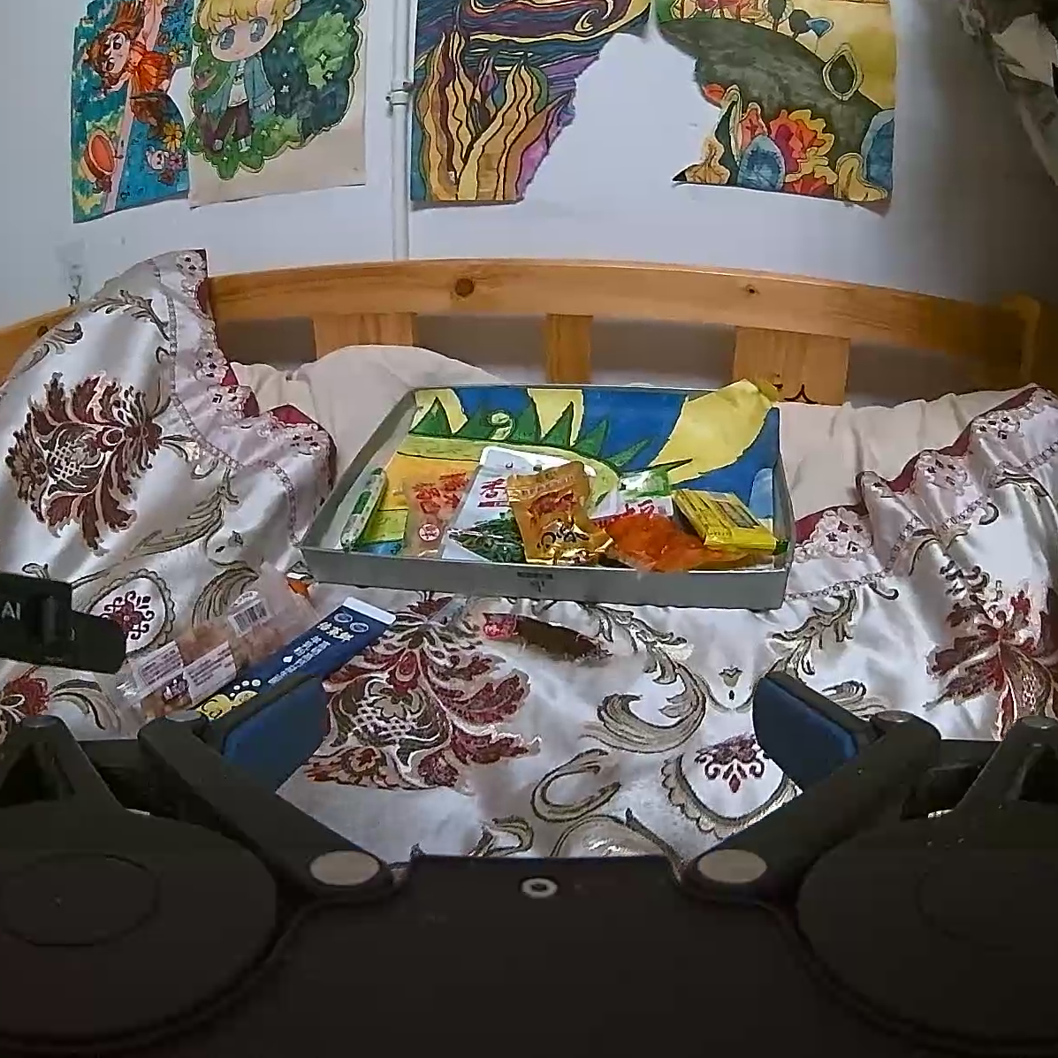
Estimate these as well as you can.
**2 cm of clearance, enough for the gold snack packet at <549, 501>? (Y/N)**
N

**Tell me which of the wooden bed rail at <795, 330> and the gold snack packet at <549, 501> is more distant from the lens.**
The wooden bed rail is further away.

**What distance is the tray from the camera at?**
Maybe 40.9 cm.

